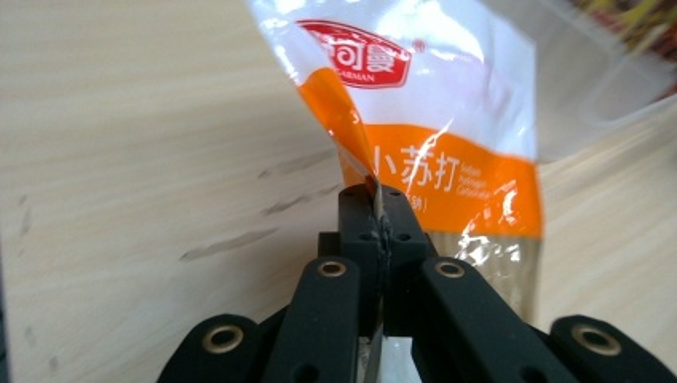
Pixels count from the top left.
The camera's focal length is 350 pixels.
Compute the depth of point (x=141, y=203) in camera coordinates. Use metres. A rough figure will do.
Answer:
0.17 metres
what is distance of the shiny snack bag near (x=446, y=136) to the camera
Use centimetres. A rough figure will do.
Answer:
15 centimetres
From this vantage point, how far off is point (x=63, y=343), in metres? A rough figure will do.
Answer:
0.14 metres
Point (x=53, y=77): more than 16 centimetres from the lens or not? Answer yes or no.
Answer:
yes
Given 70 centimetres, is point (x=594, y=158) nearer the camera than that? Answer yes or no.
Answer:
yes
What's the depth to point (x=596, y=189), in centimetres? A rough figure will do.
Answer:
26 centimetres
